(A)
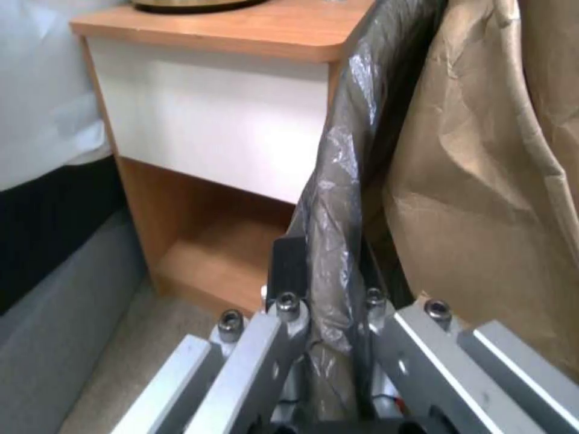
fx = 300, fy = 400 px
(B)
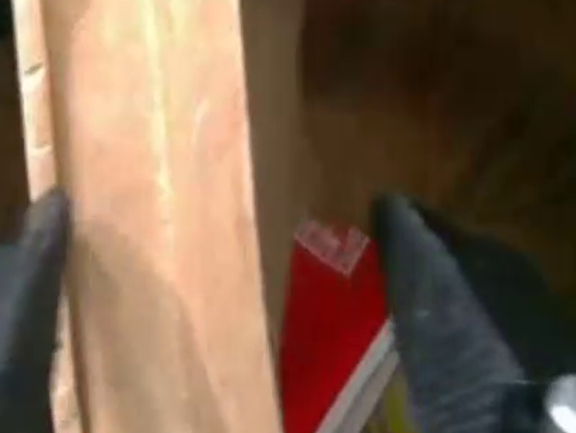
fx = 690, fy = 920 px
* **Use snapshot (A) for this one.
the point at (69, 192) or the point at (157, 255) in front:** the point at (69, 192)
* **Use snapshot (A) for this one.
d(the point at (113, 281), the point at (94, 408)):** 17.1 centimeters
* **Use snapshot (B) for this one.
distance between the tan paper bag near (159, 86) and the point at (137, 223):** 1.9 centimeters
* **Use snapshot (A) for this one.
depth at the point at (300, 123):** 34.2 centimeters
